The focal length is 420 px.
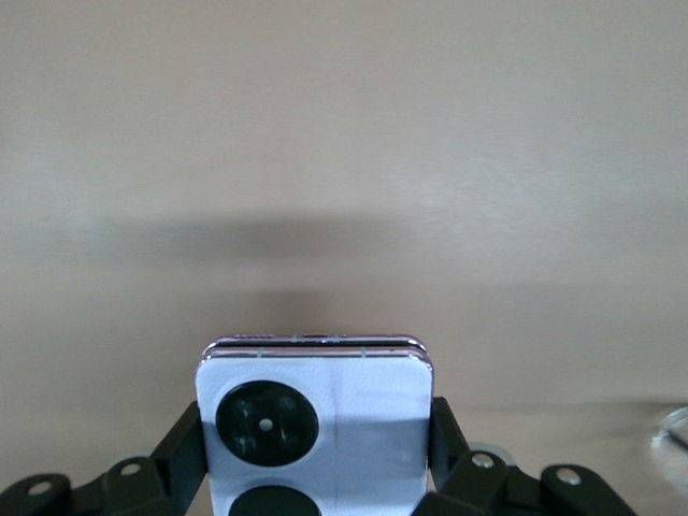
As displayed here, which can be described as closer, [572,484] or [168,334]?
[572,484]

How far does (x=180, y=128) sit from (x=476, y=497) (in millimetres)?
284

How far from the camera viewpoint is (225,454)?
133 millimetres

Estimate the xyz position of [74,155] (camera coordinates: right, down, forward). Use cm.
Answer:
(-19.5, -7.5, 29.6)

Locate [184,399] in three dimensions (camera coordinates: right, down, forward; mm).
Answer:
(-120, 104, 307)

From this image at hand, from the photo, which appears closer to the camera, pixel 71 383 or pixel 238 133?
pixel 238 133

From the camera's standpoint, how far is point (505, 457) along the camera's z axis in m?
0.29

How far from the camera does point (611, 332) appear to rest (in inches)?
11.02

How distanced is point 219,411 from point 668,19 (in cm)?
33.8

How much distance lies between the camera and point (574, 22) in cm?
26.4

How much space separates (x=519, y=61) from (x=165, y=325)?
304mm

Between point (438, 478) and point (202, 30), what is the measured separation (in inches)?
11.80

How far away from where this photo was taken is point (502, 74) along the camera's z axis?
0.885 ft

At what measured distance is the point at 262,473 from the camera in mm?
135

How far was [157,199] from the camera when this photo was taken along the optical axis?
29.4 cm

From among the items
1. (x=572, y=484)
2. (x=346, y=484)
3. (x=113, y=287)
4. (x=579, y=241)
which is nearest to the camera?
(x=572, y=484)

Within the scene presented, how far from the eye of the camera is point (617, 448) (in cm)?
28.7
